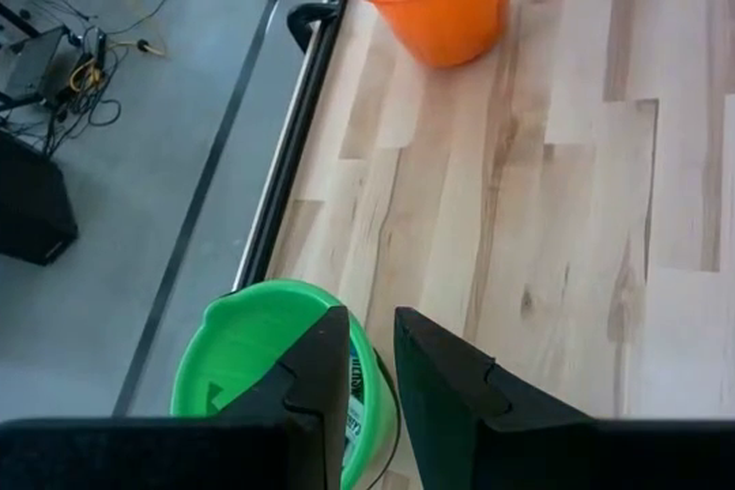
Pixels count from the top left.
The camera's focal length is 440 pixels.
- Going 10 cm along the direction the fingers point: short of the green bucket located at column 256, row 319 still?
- Yep.
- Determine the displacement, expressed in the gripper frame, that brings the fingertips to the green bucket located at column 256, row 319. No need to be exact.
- 3 in to the left; 5 in down; 8 in forward.
